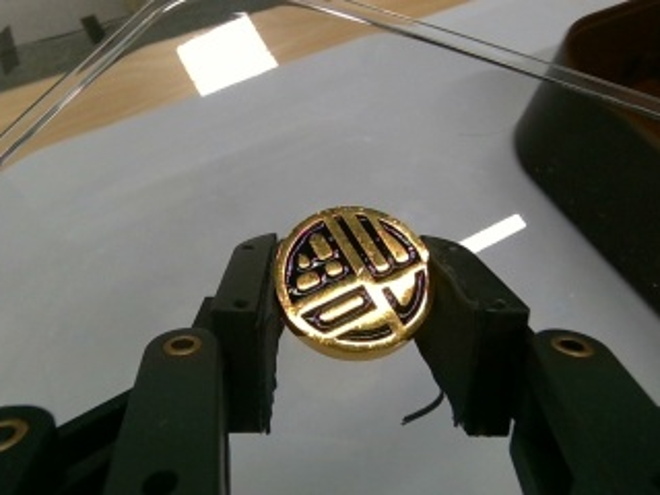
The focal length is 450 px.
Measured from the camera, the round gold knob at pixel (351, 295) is 90 mm away.
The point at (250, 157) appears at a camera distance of 253 mm.
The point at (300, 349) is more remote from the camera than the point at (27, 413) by 143 mm.
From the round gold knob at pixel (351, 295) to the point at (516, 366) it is 32 mm.
